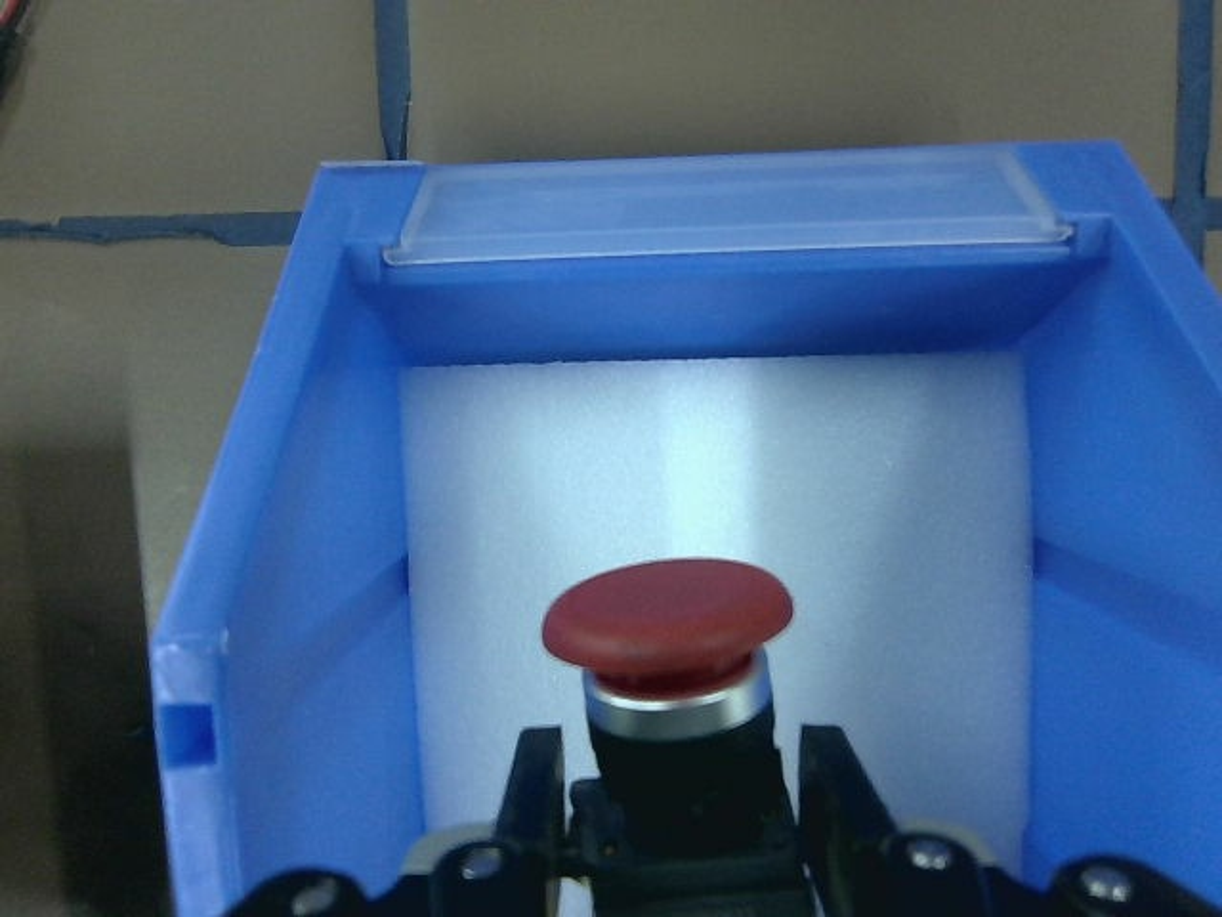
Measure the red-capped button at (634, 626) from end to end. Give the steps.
Physical span ≈ 3.9 cm
Edges: (543, 626), (783, 626)
Span in pixels = 783 − 543 = 240 px
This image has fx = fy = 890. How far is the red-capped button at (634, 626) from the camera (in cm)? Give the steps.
Depth = focal length × physical span ÷ span in pixels = 890 × 3.9 ÷ 240 = 14.5 cm
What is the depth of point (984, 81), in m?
0.265
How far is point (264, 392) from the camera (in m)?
0.175
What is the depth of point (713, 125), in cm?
26.7
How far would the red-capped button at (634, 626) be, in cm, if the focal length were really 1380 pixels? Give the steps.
Depth = focal length × physical span ÷ span in pixels = 1380 × 3.9 ÷ 240 = 22.4 cm
